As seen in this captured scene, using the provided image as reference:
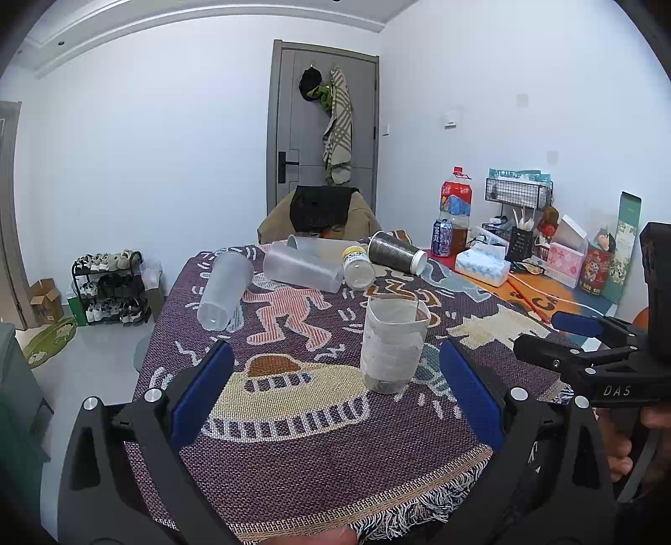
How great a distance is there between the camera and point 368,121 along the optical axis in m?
1.849

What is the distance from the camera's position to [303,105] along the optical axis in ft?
5.382

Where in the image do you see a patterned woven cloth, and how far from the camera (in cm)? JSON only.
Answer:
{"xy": [336, 440], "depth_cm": 21.0}

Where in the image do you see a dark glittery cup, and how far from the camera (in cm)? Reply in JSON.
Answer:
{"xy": [396, 253], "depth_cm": 61.4}

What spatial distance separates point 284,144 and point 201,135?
2.040 feet

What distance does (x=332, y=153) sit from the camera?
1.713 m

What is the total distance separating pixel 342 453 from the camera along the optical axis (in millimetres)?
195

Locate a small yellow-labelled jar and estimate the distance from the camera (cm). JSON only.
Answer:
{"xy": [359, 268], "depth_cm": 51.9}

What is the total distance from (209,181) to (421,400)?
1.863m

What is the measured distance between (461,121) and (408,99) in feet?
1.805

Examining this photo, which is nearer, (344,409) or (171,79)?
(344,409)

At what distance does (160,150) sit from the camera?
139.3 centimetres

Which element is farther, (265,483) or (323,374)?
(323,374)

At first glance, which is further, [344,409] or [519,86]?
[519,86]

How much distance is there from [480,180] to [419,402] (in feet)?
3.910

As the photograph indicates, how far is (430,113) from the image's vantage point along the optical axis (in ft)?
4.299

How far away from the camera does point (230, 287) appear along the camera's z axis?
41.6 centimetres

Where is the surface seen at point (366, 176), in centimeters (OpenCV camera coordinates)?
(25.8, -76.2, 201.9)

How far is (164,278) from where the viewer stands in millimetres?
1712

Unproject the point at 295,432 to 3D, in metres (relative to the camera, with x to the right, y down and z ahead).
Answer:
(-0.040, 0.162, 0.217)

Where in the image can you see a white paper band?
(392, 344)

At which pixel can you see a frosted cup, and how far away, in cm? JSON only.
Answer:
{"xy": [222, 291], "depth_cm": 39.1}
